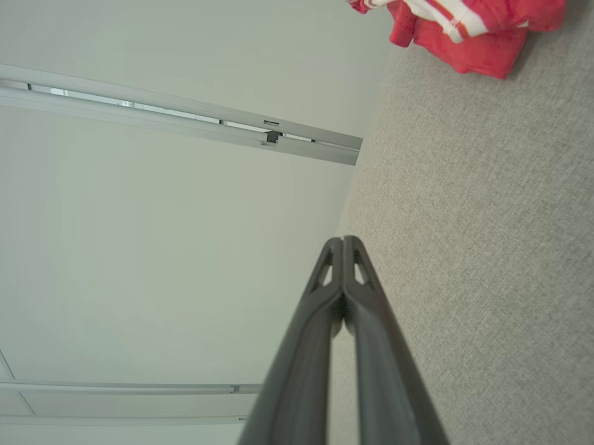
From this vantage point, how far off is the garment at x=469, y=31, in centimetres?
Approximately 14.2 cm.
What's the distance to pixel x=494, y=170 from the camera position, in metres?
Approximately 0.163 m.
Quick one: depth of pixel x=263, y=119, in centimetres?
Approximately 66.5 cm.
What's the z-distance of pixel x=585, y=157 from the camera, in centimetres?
Approximately 11.5 cm.
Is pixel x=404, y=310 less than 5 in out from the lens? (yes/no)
No.
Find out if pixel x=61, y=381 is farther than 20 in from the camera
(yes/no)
Yes.
